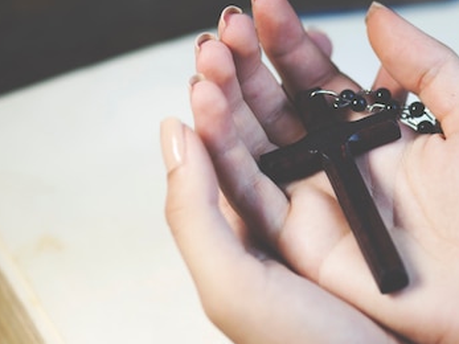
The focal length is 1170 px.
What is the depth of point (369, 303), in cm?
40.7
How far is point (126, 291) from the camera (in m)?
0.479
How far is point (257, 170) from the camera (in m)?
0.422
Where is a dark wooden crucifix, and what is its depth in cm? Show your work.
Position in the image: (344, 176)
Edge pixels: (304, 91), (400, 287)
Size in the image = √((400 − 304)² + (287 − 91)²) = 218 px
Physical size ≈ 8.0 cm
Depth = focal length × physical size ÷ size in the image = 1170 × 8.0 ÷ 218 = 42.9 cm
